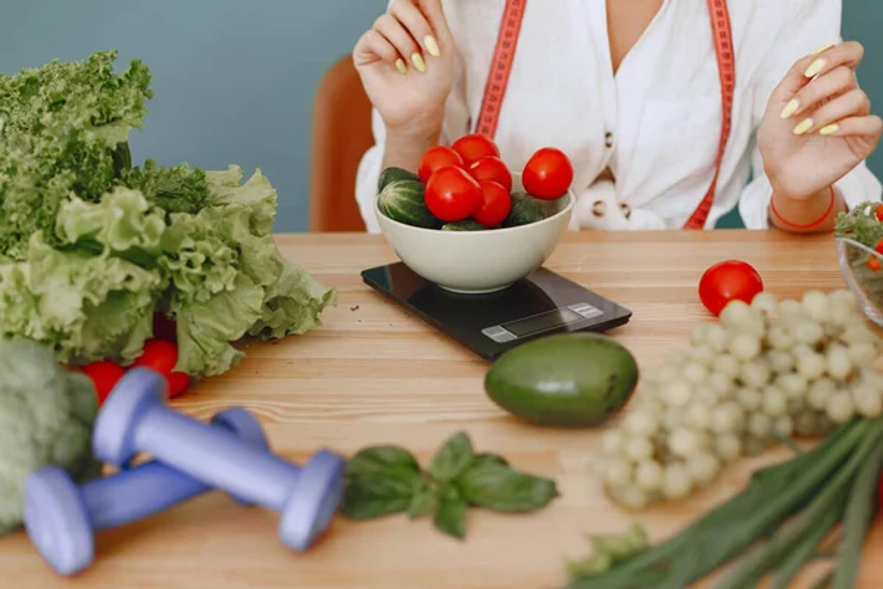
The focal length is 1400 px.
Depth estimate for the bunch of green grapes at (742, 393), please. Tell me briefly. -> That's 0.996 meters.
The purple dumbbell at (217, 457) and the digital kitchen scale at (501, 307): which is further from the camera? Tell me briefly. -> I think the digital kitchen scale.
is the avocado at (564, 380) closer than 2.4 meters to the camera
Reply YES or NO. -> YES.
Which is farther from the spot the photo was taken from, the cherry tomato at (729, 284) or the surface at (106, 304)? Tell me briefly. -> Farther: the cherry tomato at (729, 284)
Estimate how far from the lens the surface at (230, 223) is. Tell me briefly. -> I'd say 1.171 meters.
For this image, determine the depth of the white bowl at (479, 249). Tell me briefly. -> The white bowl at (479, 249) sits about 1.249 meters away.
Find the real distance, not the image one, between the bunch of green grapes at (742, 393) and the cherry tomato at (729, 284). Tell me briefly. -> Straight line: 0.280 meters.
